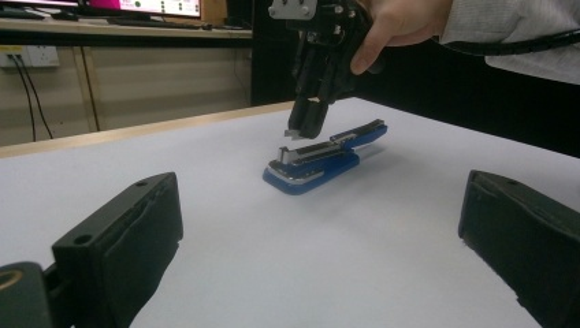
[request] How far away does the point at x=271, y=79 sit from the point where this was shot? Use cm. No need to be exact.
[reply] 131 cm
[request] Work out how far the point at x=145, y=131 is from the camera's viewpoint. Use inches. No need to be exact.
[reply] 17 in
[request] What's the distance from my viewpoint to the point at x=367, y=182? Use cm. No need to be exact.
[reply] 36 cm
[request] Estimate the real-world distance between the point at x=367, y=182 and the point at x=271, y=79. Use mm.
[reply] 1046 mm
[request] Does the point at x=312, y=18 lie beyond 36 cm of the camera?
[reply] no
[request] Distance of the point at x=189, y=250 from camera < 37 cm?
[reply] yes
